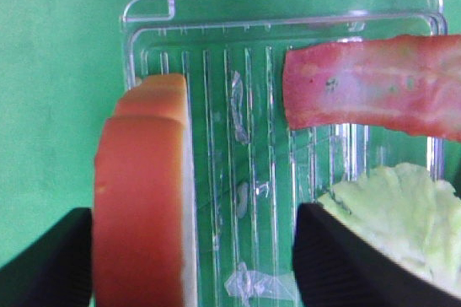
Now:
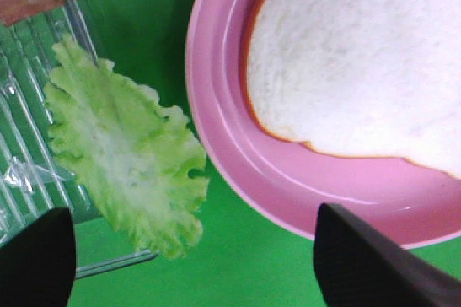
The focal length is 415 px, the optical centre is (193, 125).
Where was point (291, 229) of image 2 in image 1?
out of view
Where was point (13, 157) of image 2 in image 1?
[241, 261]
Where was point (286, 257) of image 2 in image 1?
out of view
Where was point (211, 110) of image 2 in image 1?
out of view
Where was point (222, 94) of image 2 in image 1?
out of view
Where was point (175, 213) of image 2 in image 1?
out of view
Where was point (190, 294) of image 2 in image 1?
out of view
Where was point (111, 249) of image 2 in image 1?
out of view
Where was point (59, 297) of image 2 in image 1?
on the gripper
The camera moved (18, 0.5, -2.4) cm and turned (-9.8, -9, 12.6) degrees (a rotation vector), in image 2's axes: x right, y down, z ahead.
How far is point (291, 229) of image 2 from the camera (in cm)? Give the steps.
Match in image 1: out of view, so can't triangulate
Depth ~ 22.9 cm
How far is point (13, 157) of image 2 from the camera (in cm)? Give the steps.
Match in image 1: (241, 261)
Lens distortion: small
Without the rotation = (241, 261) rotated by (9.8, 9, -12.6) degrees = (326, 169)
Parallax in x = 326 - 13 = 313 px
Pixels from centre = 326 - 193 = 133 px
Depth = (focal length * move right - pixels from centre * move ahead) / parallax = (415 * 18 - 133 * (-2.4)) / 313 = (7470 - (-319.2)) / 313 = 7789.2 / 313 = 24.9 cm
